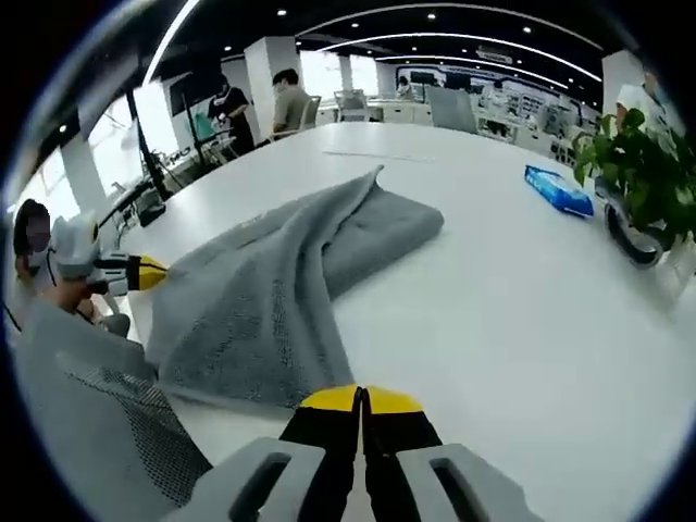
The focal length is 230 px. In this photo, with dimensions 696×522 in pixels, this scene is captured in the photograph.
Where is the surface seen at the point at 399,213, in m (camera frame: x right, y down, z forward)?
(0.050, -0.076, 0.260)

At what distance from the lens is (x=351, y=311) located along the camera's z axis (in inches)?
7.33

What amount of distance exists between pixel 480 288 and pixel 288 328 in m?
0.166

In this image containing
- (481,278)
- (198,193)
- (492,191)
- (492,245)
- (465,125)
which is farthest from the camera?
(465,125)

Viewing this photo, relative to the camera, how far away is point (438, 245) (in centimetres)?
23.7

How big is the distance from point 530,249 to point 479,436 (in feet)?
0.735

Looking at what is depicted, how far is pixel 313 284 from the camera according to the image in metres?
0.185

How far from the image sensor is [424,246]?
0.237m

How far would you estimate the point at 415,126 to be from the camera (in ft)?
2.794

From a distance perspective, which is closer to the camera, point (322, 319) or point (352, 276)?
point (322, 319)

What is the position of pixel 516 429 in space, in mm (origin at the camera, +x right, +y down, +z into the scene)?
(106, 101, 101)

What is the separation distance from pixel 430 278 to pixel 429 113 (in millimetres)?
2692

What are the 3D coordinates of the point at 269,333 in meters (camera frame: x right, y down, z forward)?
(-0.063, 0.039, 0.152)

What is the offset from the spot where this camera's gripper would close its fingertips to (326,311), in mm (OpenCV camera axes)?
(-34, -31, 41)

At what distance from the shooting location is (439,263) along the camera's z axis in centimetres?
21.7

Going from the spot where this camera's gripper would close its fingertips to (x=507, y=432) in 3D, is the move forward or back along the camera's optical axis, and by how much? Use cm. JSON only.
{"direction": "back", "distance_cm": 2.7}

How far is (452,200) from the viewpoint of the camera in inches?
12.20

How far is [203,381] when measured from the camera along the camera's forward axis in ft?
0.448

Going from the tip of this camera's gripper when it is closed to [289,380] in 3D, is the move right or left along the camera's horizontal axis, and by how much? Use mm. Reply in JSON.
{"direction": "left", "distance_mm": 52}

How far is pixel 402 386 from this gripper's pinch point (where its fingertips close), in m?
0.027

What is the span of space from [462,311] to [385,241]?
0.100 meters

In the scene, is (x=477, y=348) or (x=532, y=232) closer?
(x=477, y=348)

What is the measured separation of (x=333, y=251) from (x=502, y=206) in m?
0.280

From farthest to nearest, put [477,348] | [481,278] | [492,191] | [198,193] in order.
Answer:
[198,193] > [492,191] > [481,278] > [477,348]

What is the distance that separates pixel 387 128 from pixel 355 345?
93.6 centimetres

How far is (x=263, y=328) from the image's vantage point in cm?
15.5
